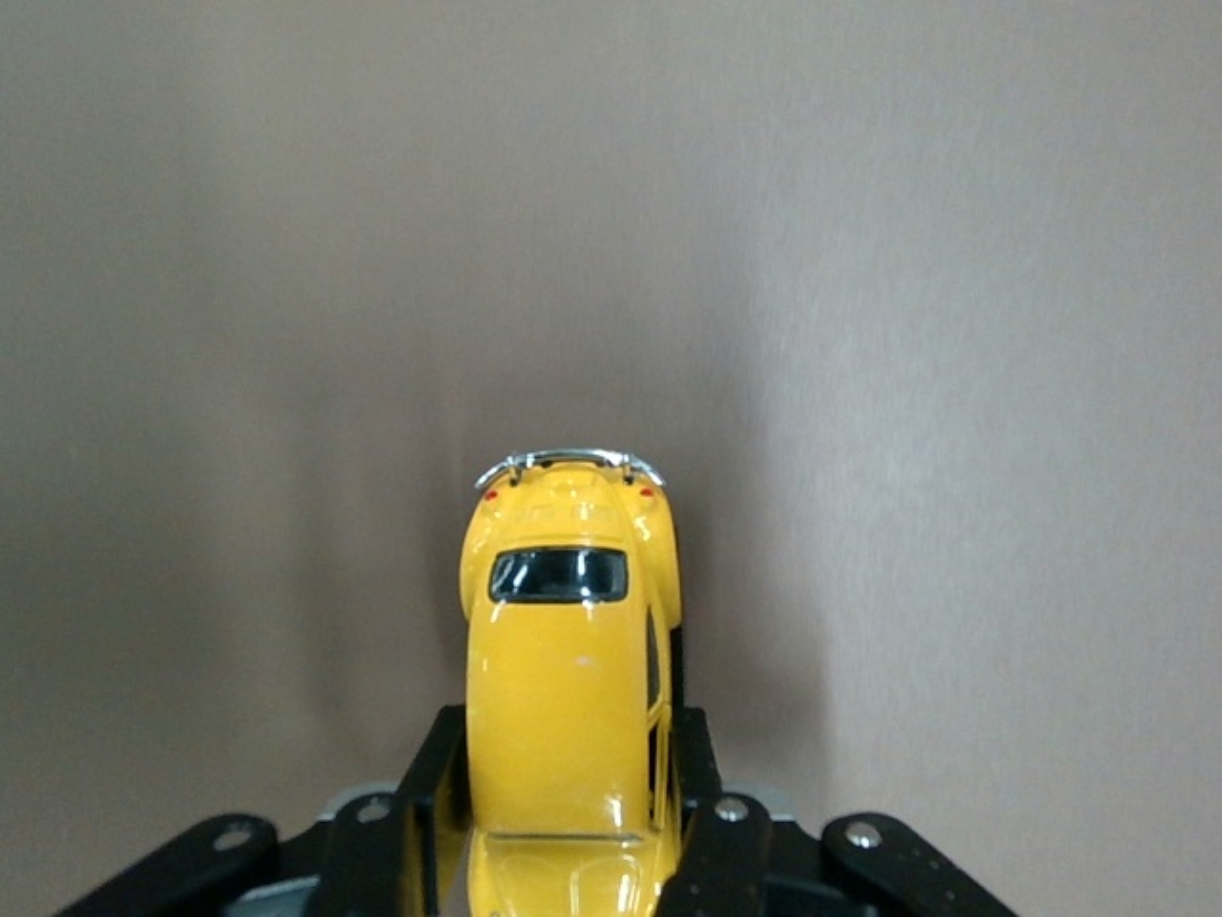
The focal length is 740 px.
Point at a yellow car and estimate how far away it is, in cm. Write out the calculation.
Position in the image: (569, 564)
Edges: (467, 685), (671, 680)
Apparent size = sqrt((671 - 467)^2 + (685 - 680)^2) = 204 px
Physical size: about 3.9 cm
Distance from the camera = focal length * physical size / apparent size = 740 * 3.9 / 204 = 14.1 cm
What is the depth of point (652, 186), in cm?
16.2
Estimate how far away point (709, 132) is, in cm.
16.1
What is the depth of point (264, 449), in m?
0.17
